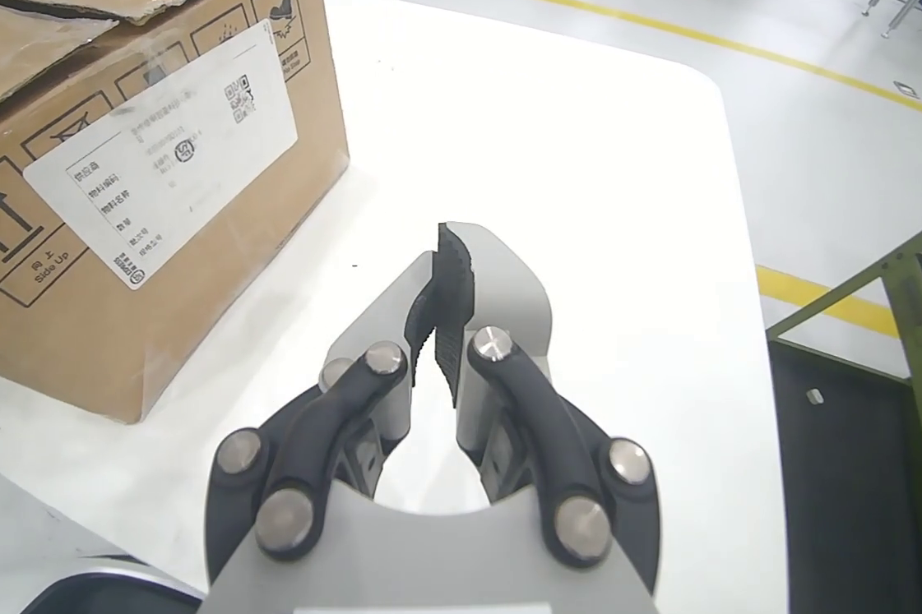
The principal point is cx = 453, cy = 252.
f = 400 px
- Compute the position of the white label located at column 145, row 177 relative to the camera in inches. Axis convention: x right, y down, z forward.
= (-5.0, -1.4, 6.6)
